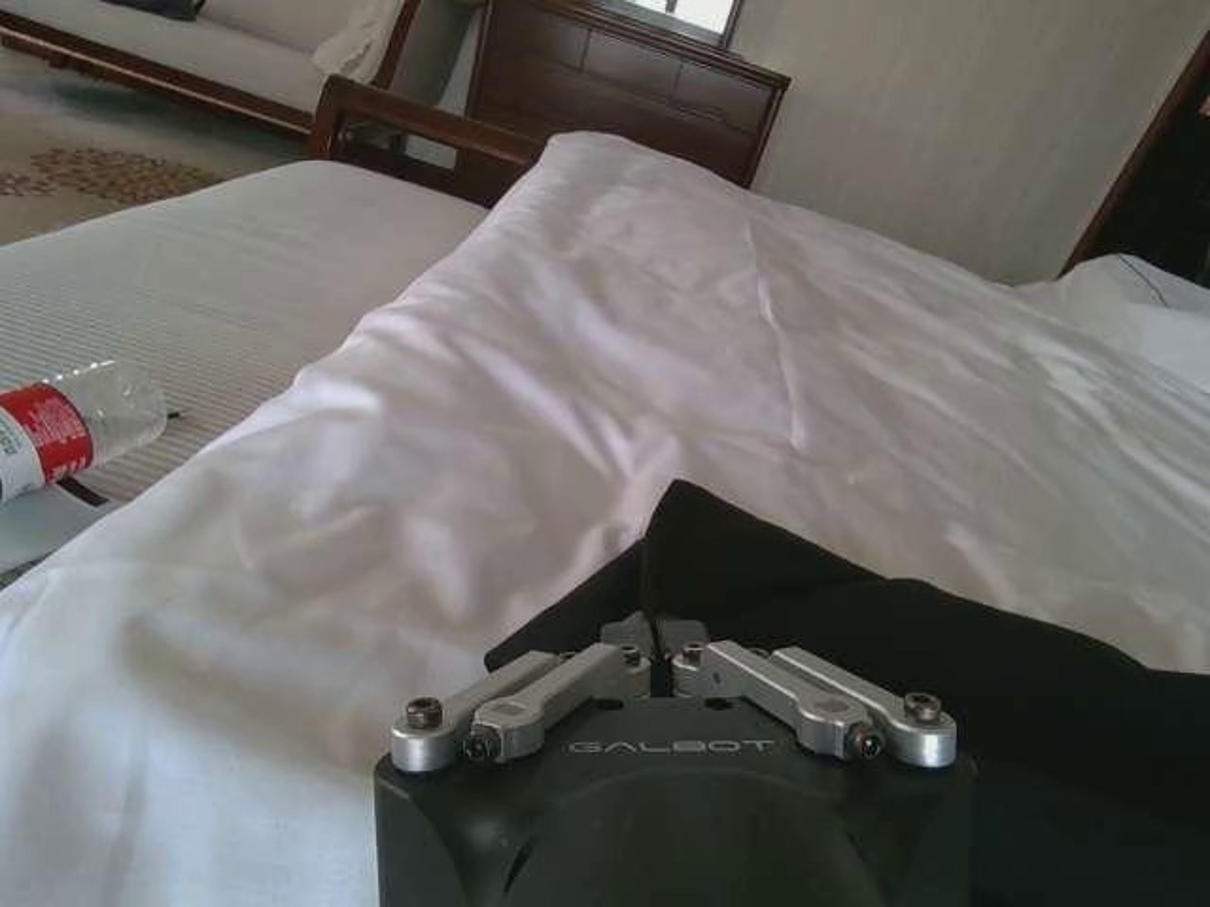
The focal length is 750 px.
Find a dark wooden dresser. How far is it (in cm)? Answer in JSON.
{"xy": [564, 65], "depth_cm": 279.2}
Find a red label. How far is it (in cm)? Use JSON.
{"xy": [57, 429], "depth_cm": 46.2}
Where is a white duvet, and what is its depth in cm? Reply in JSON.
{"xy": [645, 325], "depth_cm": 57.7}
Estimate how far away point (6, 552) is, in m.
0.423
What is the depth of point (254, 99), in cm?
265.8
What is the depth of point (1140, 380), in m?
0.923
